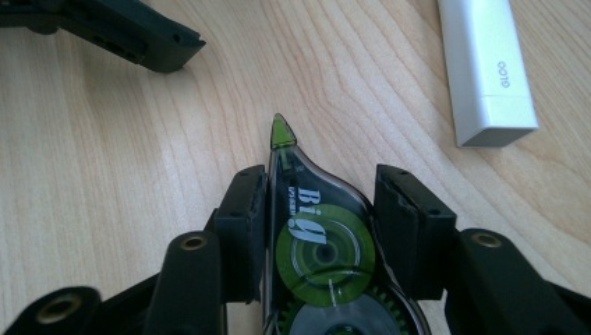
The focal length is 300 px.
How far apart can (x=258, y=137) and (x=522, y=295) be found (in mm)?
94

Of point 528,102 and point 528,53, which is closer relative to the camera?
point 528,102

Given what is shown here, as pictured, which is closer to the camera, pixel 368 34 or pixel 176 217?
pixel 176 217

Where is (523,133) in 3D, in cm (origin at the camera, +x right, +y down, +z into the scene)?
(7.9, -1.2, 10.3)

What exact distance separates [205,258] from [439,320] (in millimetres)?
68

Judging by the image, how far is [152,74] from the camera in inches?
5.11

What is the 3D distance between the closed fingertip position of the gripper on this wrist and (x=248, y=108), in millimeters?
43

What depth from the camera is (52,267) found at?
0.104 meters

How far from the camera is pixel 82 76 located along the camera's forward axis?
0.130 metres

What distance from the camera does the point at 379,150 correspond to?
11.8 centimetres

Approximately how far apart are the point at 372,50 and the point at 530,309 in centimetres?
11.4

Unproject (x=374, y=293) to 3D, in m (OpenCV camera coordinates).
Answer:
(0.019, 0.031, 0.074)

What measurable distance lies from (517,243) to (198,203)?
0.116m

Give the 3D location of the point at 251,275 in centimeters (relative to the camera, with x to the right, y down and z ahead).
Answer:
(-1.0, 2.5, 7.0)

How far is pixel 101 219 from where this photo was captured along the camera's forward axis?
0.110 m

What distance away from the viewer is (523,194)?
11.3cm

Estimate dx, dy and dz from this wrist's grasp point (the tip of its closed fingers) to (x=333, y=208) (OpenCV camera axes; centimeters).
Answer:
(0.2, 0.4, -3.1)

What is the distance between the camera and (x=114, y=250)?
0.348 ft

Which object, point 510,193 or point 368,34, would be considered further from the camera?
point 368,34

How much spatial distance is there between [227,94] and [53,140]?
0.234 feet

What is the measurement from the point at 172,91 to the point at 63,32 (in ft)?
0.204

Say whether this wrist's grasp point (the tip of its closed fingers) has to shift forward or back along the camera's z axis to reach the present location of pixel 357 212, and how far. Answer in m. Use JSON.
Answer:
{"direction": "back", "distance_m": 0.031}

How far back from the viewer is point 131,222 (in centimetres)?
10.9

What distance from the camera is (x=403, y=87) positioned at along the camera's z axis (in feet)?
0.419

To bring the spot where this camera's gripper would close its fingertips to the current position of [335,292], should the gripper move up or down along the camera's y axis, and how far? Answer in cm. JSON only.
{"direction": "down", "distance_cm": 2.4}
